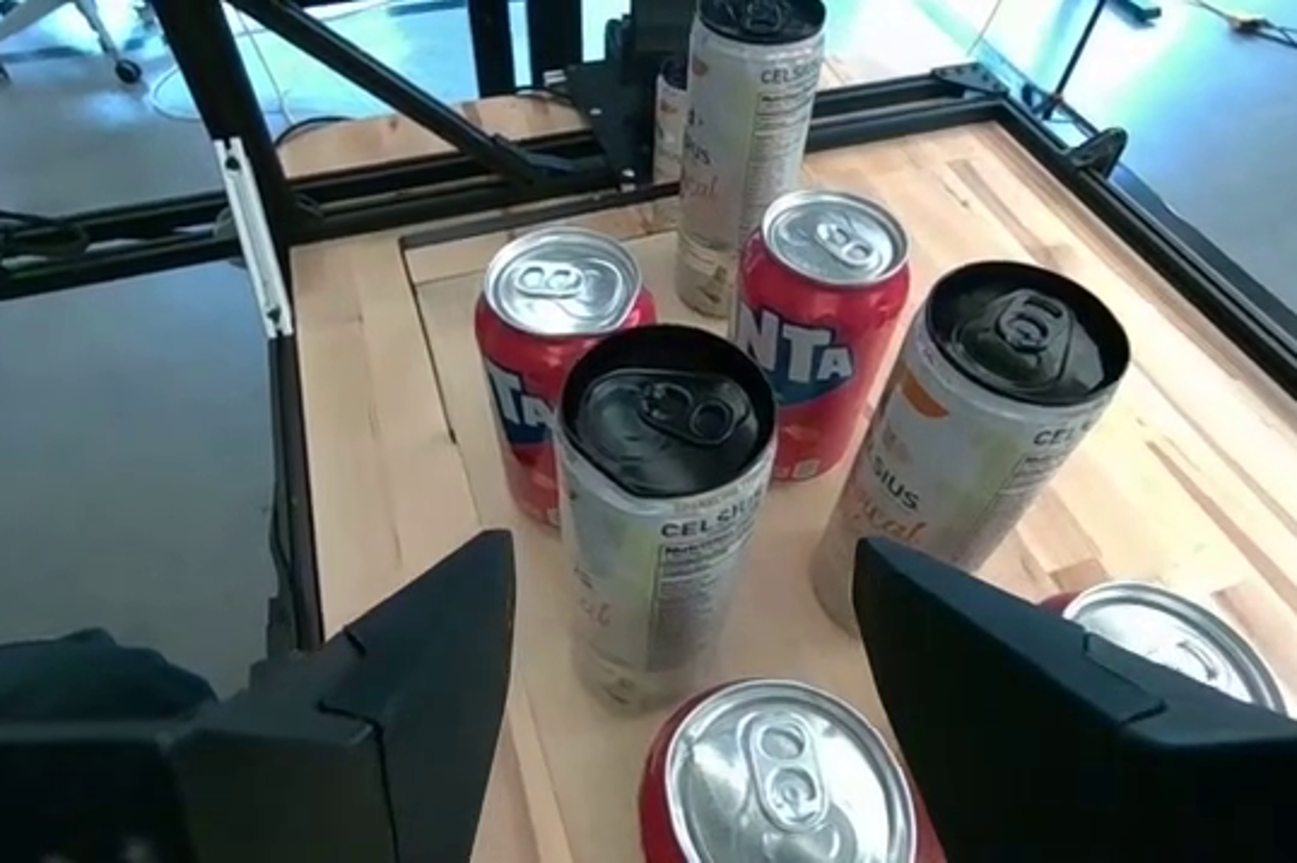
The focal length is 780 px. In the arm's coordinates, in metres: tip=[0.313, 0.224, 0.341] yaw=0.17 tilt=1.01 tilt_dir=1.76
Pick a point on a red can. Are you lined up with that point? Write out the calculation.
Red can: at (779, 772)
Spot straight below the gripper: (689, 742)
Gap right in the image ≈ 0.019 m
Gap up in the image ≈ -0.006 m
Image right, in the arm's axes = (cos(yaw), sin(yaw)) = (cos(0.17), sin(0.17)) = (0.986, 0.169)
Image up, in the arm's axes = (-sin(yaw), cos(yaw)) = (-0.169, 0.986)
Move = gap right * image right + gap up * image up = 0.019 * (0.986, 0.169) + (-0.006) * (-0.169, 0.986) = (0.020, -0.003) m
Goal = tip + move = (0.313, 0.224) + (0.020, -0.003) = (0.333, 0.221) m
Length of the move = sqrt(0.020^2 + (-0.003)^2) = 0.02022 m
Lined up (within 0.02 m)? 0.02022 >= 0.02, so no
